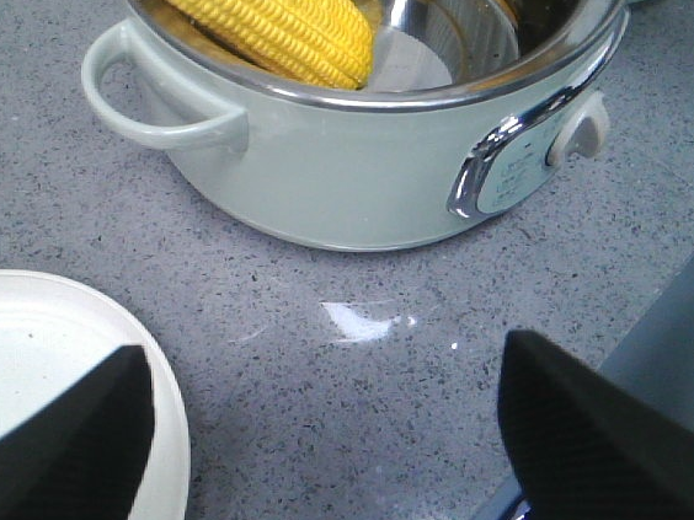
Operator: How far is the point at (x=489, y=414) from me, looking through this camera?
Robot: 31.2 cm.
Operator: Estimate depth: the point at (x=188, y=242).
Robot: 34.2 cm.
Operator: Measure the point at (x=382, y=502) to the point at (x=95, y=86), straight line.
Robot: 22.0 cm.
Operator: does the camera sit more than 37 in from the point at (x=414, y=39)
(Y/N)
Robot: N.
